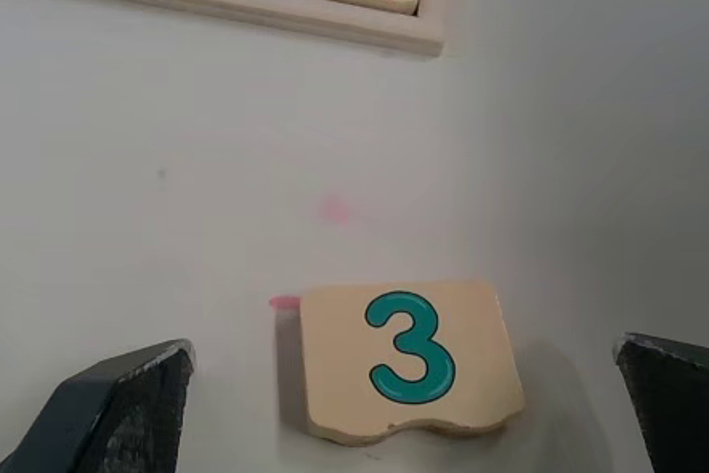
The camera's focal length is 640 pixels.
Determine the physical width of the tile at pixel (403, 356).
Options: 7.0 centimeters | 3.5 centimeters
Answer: 3.5 centimeters
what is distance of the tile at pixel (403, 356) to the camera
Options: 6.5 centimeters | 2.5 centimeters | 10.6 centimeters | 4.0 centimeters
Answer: 10.6 centimeters
